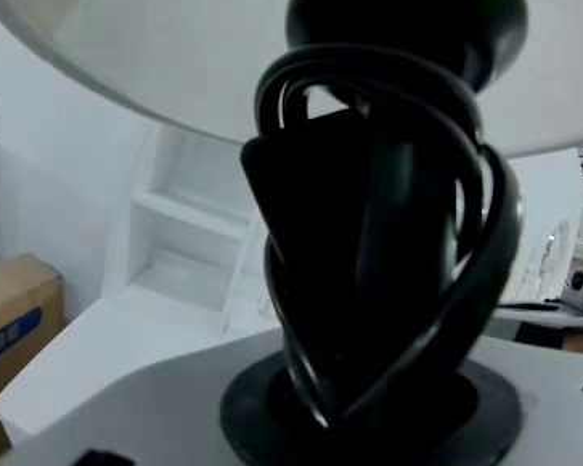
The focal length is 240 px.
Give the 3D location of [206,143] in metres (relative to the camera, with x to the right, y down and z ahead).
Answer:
(-0.269, -0.262, 0.724)

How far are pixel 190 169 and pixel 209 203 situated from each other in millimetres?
117

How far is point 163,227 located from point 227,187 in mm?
239

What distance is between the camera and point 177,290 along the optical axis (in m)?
0.71

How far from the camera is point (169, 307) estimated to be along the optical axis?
0.62m

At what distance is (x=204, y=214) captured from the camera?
57.5cm

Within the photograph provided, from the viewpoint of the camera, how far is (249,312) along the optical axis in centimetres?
74.7

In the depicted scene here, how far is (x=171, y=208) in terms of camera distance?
1.807 ft

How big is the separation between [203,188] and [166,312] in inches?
14.31

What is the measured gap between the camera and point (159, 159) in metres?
0.56

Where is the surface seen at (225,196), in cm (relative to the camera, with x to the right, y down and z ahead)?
(-20.5, -10.7, 76.0)

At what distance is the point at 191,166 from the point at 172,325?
0.44 meters

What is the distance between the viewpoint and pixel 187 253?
0.79 metres

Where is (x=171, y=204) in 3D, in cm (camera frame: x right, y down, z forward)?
(-28.0, -5.8, 56.2)

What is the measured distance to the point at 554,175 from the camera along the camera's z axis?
979 mm

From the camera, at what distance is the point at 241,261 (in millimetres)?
570

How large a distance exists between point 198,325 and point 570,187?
95.79 inches

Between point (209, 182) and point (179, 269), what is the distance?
11.33 inches
